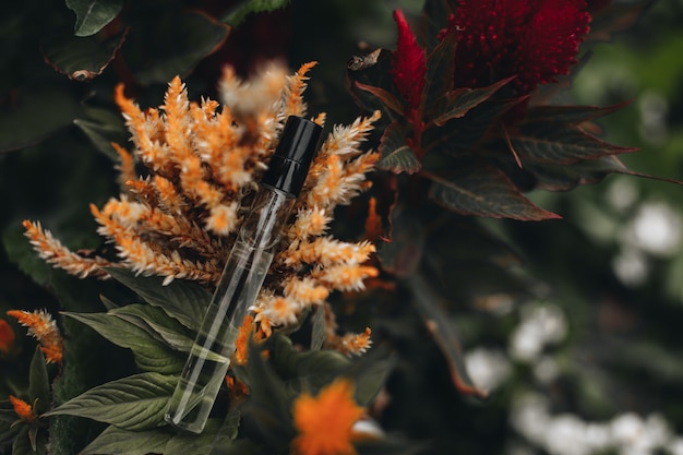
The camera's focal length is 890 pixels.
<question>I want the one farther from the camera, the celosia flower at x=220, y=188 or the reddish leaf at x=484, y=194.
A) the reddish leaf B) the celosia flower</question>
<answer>A</answer>
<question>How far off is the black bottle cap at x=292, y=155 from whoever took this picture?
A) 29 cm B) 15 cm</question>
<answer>A</answer>
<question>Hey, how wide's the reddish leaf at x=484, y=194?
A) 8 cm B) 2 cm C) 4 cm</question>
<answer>B</answer>
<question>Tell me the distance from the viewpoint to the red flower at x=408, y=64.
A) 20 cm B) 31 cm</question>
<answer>B</answer>
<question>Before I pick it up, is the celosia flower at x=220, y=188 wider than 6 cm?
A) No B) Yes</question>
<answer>B</answer>
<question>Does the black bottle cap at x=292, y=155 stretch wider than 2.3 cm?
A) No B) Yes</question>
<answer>A</answer>
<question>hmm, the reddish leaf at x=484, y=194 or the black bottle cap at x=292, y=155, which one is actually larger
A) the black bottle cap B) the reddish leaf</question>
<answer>B</answer>
